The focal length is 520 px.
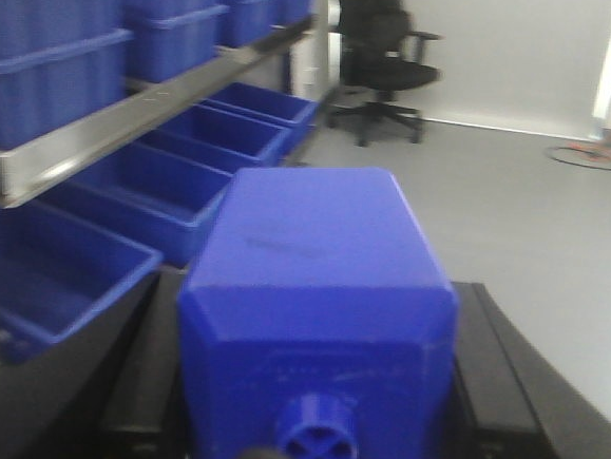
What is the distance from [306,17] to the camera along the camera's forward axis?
7.150 feet

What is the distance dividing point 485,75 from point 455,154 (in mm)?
667

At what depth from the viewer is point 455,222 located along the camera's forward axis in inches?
85.37

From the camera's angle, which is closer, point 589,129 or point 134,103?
point 134,103

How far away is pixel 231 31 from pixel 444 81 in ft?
6.471

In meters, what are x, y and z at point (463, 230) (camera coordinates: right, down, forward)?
(0.622, 0.003, 2.117)

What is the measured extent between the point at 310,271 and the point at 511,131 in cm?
329.6

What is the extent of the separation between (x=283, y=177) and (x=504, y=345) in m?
0.062

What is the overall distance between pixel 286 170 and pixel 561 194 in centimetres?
253.3

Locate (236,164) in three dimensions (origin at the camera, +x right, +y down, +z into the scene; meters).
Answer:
(-0.236, -0.226, 1.831)

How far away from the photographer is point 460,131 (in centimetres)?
307.1

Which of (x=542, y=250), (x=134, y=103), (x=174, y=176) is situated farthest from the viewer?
(x=542, y=250)

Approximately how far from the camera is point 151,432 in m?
0.078

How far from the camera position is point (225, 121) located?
7.035ft

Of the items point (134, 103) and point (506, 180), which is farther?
point (506, 180)

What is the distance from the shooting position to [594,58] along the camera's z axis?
2.839 m

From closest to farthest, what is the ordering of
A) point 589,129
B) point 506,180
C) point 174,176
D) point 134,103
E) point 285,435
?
point 285,435 → point 134,103 → point 174,176 → point 506,180 → point 589,129

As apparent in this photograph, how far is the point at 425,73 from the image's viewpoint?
285.8cm

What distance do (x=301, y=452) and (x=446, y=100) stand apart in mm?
3405

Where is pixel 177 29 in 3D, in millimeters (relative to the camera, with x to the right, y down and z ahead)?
(-305, -479, 1258)

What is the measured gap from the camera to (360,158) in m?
2.721

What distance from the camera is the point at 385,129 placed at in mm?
3096

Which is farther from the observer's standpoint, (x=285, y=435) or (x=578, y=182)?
(x=578, y=182)
